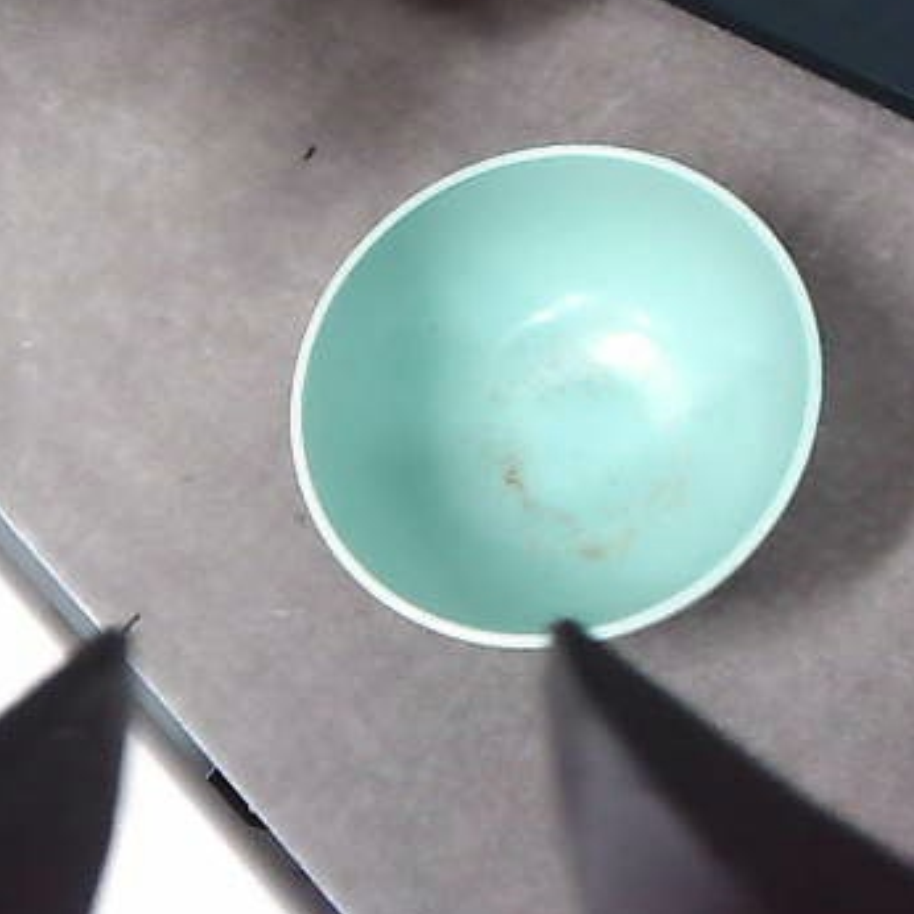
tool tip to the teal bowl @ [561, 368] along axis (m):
0.199
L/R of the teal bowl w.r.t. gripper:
right
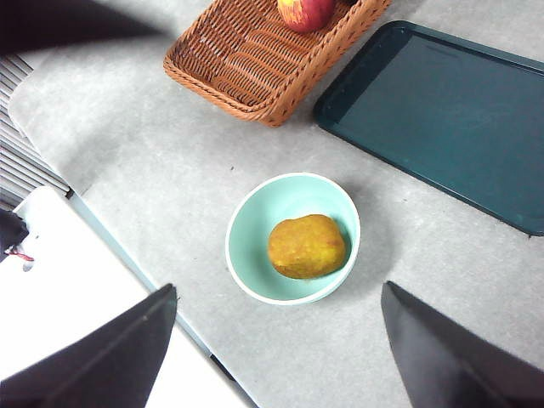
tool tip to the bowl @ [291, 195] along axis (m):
0.251
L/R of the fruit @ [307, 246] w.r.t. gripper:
right
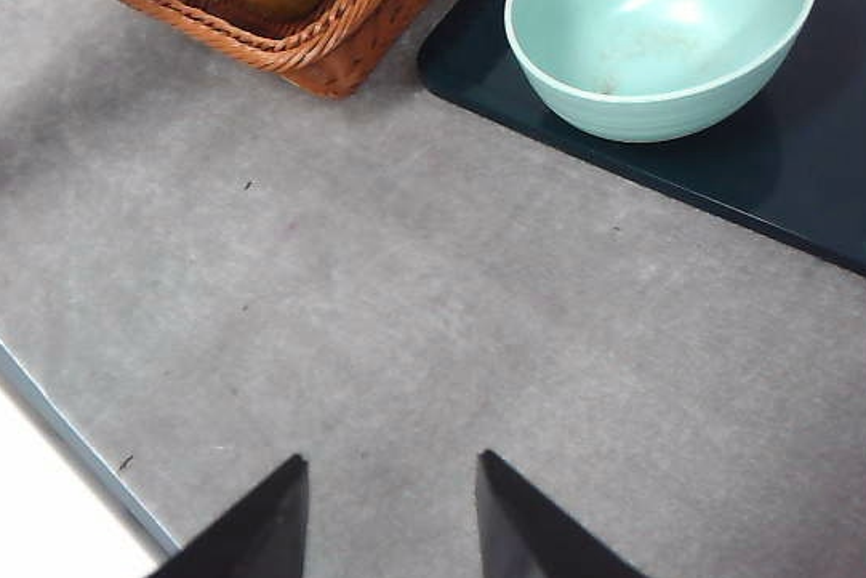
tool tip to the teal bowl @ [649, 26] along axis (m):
0.272
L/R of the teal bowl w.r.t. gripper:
right
